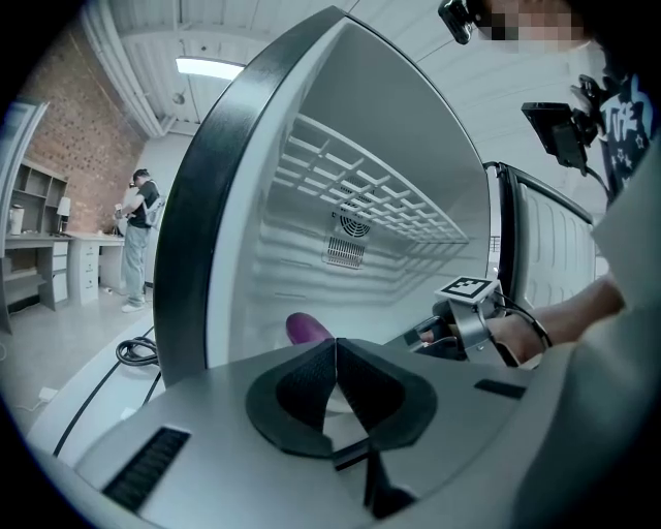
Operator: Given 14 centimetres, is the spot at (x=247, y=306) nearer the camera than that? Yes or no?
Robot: no
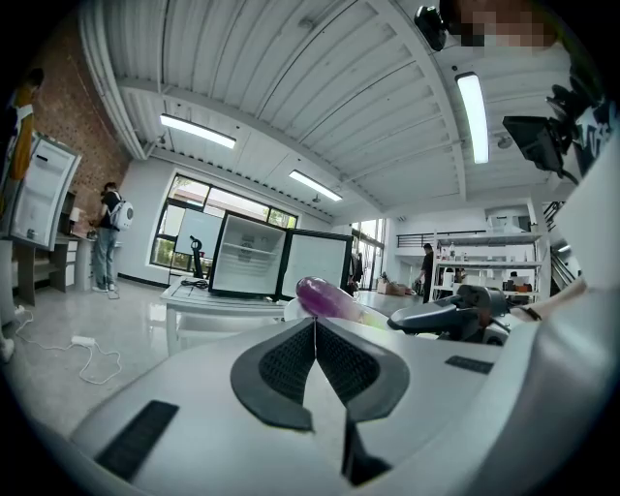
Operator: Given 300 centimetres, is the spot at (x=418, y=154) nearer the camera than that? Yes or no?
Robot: yes
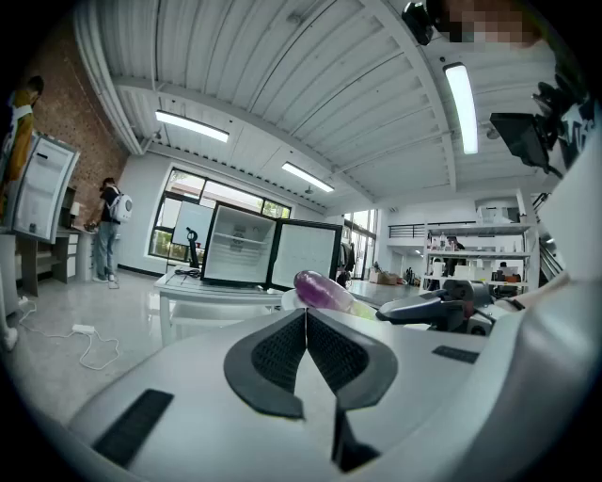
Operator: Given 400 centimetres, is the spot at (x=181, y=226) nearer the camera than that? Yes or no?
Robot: yes
